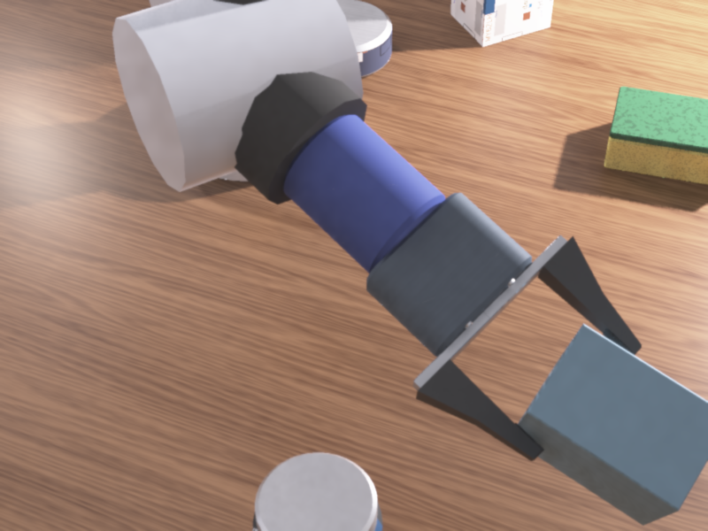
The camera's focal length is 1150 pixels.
(1) Kindly provide the distance between the block located at 619,427 and the spot at 89,412. Round it.
Solution: 14in
(2) Kindly provide the distance between the spot at 573,397 and the spot at 173,108. Round it.
Solution: 10in
(3) Kindly provide the distance between the spot at 697,24 and the spot at 658,458. Round it.
Solution: 25in
(4) Kindly provide the distance between the spot at 553,408 and the spot at 363,59. Round it.
Solution: 20in
(5) Say the depth of the spot at 363,59. Round it.
Solution: 40in
(6) From where this photo was taken, how far away is the block located at 619,427? Round it.
Solution: 23in
